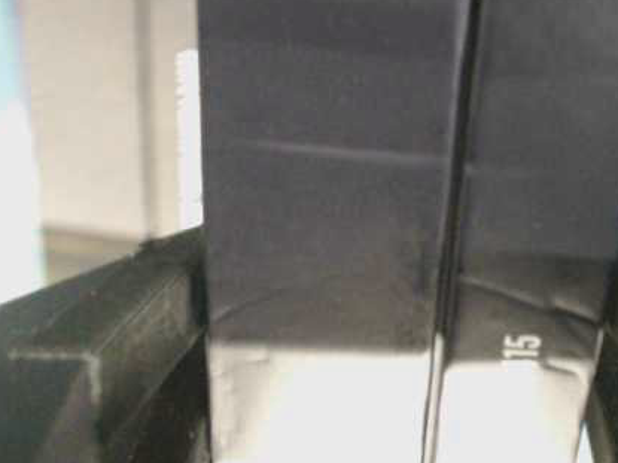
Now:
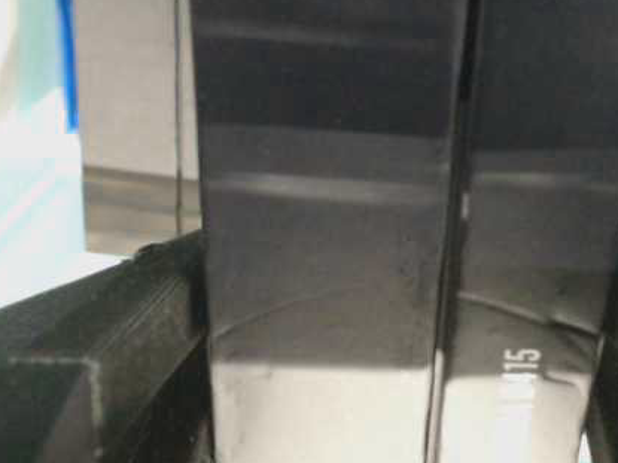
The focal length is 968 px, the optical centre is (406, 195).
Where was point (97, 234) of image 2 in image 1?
hidden
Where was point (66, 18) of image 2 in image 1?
hidden
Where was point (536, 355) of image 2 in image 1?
moved
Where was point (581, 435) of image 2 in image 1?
moved
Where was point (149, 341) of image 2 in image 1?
on the gripper
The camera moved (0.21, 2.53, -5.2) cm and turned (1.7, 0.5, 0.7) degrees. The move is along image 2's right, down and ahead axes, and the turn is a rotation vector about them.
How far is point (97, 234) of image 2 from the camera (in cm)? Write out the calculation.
In image 1: hidden, so can't triangulate
Depth by eye ≈ 30.8 cm
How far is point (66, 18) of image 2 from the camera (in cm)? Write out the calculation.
In image 1: hidden, so can't triangulate
Depth by eye ≈ 34.9 cm
